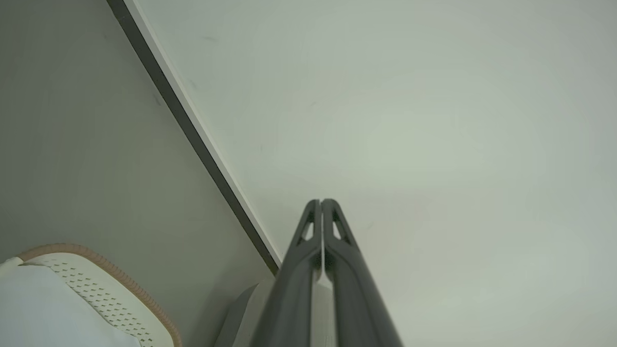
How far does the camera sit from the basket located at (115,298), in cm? 35.3 centimetres from the camera.
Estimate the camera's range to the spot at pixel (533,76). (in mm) That's 522 millimetres.
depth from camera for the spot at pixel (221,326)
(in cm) Looks like 68.6 centimetres.
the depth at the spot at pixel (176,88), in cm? That's 64.8 centimetres.
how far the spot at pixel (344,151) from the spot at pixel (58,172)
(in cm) Just about 58.6 centimetres.
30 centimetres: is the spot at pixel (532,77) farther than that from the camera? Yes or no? Yes
